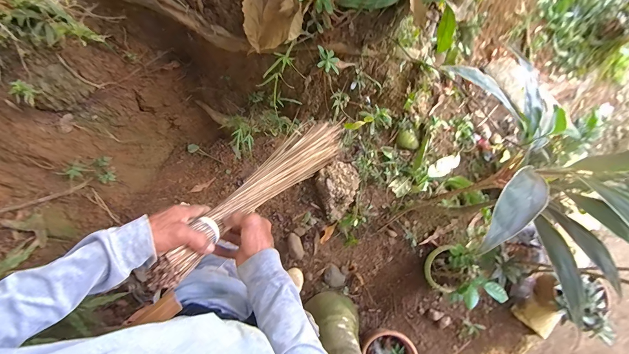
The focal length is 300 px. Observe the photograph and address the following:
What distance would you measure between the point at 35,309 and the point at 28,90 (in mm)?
619

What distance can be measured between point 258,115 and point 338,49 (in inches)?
14.71

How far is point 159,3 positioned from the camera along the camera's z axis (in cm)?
72.7

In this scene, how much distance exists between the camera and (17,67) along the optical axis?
0.751 metres

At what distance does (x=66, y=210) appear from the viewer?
1017 mm

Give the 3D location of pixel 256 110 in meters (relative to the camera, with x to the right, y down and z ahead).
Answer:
(-0.217, -0.248, 1.129)

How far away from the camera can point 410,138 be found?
1.318 meters

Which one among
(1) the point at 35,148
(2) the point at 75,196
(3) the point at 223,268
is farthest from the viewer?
(2) the point at 75,196

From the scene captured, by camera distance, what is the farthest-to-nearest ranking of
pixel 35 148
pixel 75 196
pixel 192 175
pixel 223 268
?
pixel 192 175, pixel 75 196, pixel 35 148, pixel 223 268

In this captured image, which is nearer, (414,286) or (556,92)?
(414,286)

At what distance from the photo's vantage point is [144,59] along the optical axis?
0.919 metres

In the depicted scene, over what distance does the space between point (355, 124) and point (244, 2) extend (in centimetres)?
41.2

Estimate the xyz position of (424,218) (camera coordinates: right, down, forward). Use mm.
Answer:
(483, 184, 1326)

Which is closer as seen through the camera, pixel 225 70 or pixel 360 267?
pixel 225 70

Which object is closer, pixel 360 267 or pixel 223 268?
pixel 223 268

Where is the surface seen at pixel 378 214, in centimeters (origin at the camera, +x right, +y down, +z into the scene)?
(27.6, 16.4, 130.2)

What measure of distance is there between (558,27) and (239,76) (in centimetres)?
233.1

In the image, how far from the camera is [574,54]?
6.908 ft

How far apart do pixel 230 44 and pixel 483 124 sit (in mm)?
1315

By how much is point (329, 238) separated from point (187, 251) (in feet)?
2.958

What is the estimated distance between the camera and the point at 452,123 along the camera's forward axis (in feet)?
4.790

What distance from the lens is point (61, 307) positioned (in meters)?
0.364

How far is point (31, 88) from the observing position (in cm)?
70.7
